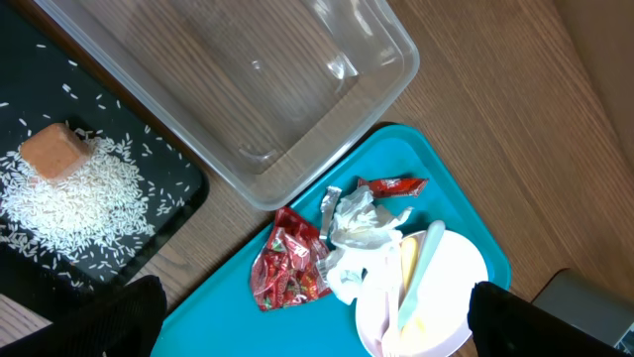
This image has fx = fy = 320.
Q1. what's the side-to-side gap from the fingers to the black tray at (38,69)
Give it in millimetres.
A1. Left by 242 mm.

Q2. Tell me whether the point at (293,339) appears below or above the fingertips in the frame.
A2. Below.

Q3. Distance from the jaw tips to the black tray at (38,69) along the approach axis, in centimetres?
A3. 21.8 cm.

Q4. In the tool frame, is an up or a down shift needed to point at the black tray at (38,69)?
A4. Up.

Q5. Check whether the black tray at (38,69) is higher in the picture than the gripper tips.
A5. Yes.

